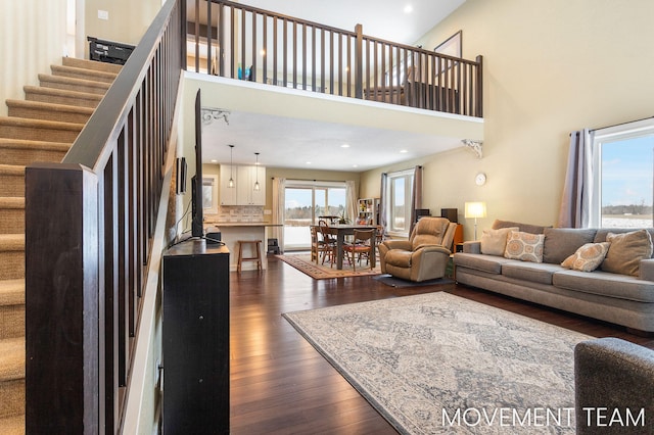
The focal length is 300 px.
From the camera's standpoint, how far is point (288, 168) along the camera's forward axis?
9.20m

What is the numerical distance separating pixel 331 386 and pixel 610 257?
346cm

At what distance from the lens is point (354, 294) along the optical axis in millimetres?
4270

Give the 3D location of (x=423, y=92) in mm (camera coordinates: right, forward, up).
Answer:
(1732, 5469, 2245)

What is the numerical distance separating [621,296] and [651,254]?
690 millimetres

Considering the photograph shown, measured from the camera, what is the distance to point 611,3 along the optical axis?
383cm

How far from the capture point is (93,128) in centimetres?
62

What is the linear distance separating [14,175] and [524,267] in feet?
15.6

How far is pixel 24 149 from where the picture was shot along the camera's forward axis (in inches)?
68.3

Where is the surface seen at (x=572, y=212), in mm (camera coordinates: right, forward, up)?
(3369, 4180, 63)

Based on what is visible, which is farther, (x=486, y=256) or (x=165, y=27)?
(x=486, y=256)

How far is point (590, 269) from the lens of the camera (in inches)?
134

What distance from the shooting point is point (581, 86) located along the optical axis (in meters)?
4.17

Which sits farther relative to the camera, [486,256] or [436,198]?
[436,198]

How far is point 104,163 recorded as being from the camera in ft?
1.94

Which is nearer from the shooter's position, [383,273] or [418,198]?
[383,273]

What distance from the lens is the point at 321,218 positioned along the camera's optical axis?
8.48 meters

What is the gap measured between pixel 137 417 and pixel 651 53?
5.59 metres

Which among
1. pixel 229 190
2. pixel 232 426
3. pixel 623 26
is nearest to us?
pixel 232 426

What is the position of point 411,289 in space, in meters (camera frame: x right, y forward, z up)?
(1.27, 4.59, -1.08)

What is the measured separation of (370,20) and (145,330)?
7.42 meters

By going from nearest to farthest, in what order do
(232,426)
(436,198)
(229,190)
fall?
(232,426), (436,198), (229,190)

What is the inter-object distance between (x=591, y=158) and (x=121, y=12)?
22.3ft
